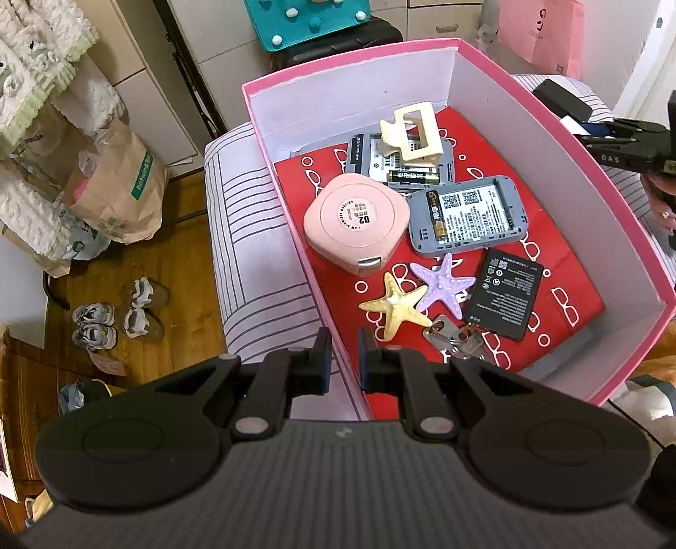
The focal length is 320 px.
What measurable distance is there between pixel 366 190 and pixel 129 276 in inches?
46.61

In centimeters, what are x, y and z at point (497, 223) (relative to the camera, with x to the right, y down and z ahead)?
(12.6, -2.9, 23.5)

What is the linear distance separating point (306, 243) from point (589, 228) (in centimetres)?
22.9

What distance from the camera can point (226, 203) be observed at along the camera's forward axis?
306mm

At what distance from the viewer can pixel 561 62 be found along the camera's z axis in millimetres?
606

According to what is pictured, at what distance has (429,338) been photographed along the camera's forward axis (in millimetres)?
214

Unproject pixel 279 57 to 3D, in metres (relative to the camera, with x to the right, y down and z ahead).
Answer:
(-0.159, -0.515, 0.683)

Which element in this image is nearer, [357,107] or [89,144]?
[357,107]

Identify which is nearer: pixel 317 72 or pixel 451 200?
pixel 317 72

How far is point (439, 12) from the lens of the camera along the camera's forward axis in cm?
84.7

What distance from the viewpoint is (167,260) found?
106.7cm

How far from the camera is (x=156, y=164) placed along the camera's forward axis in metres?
0.917

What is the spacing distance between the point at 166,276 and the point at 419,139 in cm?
106.7

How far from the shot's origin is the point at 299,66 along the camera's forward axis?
218 mm

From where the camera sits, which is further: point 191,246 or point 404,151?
point 191,246

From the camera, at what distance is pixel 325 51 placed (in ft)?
2.211

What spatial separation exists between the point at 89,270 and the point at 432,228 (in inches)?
57.66

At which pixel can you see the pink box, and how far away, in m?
[549, 139], 0.199 m
